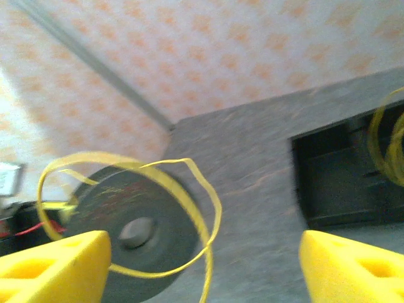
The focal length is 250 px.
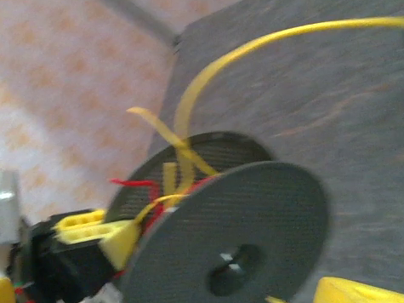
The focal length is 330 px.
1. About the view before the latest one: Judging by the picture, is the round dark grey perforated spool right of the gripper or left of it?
left
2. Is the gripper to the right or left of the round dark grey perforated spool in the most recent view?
left
